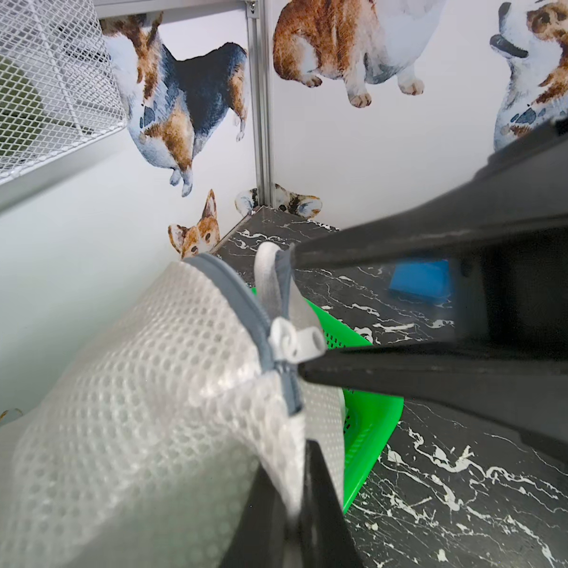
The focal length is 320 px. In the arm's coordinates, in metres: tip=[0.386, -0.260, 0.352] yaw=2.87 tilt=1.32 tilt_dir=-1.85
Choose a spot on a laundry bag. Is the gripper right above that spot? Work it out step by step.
Laundry bag: pixel (145, 393)
Where the gripper would land: (295, 457)
Error right in the image ≈ -0.040 m
Error up in the image ≈ 0.006 m
Image right, in the arm's axes = (cos(yaw), sin(yaw)) = (cos(2.87), sin(2.87)) = (-0.963, 0.268)
Image up, in the arm's axes = (-sin(yaw), cos(yaw)) = (-0.268, -0.963)
Move = error right · image right + error up · image up = -0.040 · (-0.963, 0.268) + 0.006 · (-0.268, -0.963) = (0.037, -0.016) m
Goal = tip + move = (0.386, -0.260) + (0.037, -0.016) = (0.423, -0.276) m
Distance to move = √(0.037² + (-0.016)²) = 0.040 m
Lined up (within 0.02 m)? 0.040 ≥ 0.02, so no
